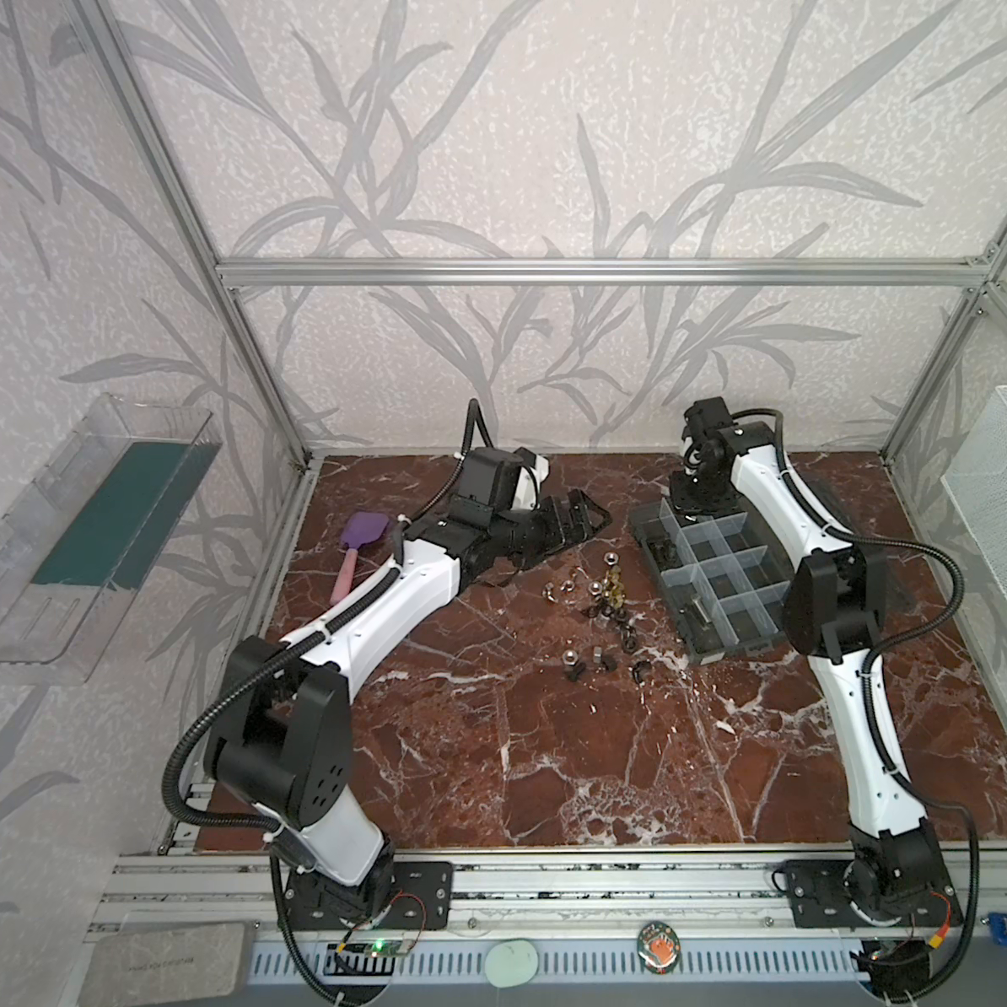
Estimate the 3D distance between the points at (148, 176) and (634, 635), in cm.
94.2
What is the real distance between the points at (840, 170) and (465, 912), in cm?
109.6
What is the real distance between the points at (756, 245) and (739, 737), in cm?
74.0
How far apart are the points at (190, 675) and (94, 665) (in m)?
0.38
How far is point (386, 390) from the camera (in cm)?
117.0
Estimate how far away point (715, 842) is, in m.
0.80
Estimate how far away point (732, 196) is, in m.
0.91
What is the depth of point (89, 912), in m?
0.75
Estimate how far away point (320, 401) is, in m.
1.19
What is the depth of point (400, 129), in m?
0.83
